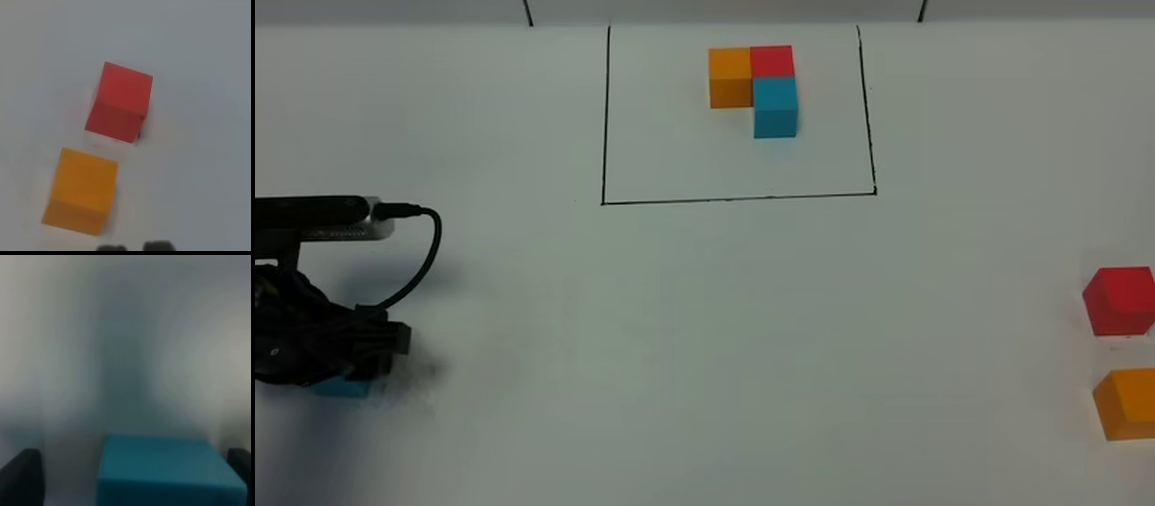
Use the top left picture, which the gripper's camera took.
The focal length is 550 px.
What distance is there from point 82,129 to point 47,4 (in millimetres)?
137

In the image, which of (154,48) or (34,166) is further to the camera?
(154,48)

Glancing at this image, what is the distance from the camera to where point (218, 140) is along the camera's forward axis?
18.25 inches

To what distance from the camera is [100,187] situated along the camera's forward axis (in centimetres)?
35.6

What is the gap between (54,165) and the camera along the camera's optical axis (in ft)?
1.32

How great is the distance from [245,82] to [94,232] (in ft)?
0.73

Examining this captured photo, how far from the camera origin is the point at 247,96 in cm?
50.5

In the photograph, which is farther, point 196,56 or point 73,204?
point 196,56

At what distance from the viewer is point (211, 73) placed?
50.9 centimetres

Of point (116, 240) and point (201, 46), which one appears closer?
point (116, 240)

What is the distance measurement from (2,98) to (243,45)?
249mm

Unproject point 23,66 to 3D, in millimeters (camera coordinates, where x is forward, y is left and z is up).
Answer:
(449, 82, 48)

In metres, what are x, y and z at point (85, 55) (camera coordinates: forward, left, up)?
(0.477, 0.034, 0.060)

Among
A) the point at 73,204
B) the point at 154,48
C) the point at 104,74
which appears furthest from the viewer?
the point at 154,48

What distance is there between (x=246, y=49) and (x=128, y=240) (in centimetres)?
24.9

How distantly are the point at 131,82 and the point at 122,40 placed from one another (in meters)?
0.10

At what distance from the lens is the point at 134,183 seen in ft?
1.36

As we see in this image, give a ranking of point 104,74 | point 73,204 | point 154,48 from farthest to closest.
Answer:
point 154,48 → point 104,74 → point 73,204

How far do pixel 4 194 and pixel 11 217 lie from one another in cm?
1.8

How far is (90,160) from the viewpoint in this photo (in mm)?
367

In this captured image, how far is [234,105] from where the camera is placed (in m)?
0.49

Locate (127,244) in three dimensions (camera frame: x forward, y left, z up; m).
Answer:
(0.384, -0.002, -0.082)

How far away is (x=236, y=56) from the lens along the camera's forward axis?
0.53 m
